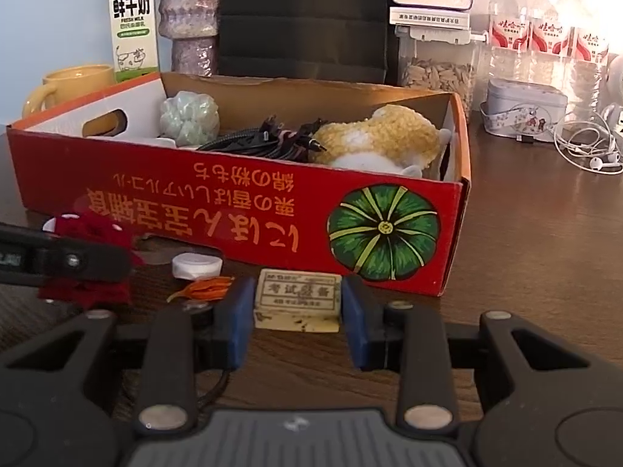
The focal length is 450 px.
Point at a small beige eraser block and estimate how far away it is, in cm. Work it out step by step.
Location: (294, 301)
Edge pixels: (295, 331), (300, 271)
Size in the image = √((300 - 295)² + (331 - 271)²) = 60 px
Physical size ≈ 2.0 cm
Distance = focal length × physical size / size in the image = 450 × 2.0 / 60 = 15.0 cm
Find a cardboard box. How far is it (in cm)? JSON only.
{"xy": [271, 213], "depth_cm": 24.7}
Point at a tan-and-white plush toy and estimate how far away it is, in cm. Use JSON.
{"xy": [392, 142], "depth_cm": 31.6}
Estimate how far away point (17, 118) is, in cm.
109.4
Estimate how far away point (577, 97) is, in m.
0.558
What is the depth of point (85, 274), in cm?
15.3
